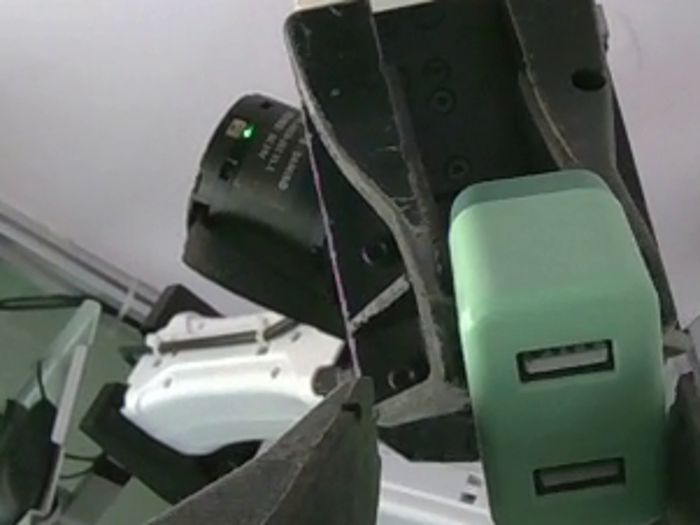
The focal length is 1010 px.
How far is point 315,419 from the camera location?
0.125 m

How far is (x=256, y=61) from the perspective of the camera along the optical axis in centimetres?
71.4

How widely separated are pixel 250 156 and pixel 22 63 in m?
0.470

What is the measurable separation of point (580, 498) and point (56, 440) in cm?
66.1

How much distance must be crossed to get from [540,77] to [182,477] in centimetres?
39.0

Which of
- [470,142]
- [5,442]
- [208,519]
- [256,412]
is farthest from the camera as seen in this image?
[5,442]

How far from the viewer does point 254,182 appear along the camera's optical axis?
32.4cm

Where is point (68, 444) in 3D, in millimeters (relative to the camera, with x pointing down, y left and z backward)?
(129, 193, -748)

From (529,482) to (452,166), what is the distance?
0.124 metres

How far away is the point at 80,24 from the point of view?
721 millimetres

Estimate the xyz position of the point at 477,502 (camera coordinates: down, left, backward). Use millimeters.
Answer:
(125, -67, -516)

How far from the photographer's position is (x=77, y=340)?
2.611 feet

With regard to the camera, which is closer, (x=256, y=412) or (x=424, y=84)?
(x=424, y=84)

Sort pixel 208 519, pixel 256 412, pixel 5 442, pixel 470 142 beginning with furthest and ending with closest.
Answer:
pixel 5 442, pixel 256 412, pixel 470 142, pixel 208 519

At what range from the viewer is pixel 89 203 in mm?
797

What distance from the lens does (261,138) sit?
32.8 cm

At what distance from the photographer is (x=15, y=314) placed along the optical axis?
0.847 metres

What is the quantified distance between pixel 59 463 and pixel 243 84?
0.956 ft

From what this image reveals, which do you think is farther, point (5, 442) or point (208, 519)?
point (5, 442)

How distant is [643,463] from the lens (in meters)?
0.128

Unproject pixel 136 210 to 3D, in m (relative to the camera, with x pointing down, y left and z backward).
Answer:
(-0.039, 0.155, -0.795)

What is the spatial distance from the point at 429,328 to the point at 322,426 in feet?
0.198

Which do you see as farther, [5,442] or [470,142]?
[5,442]
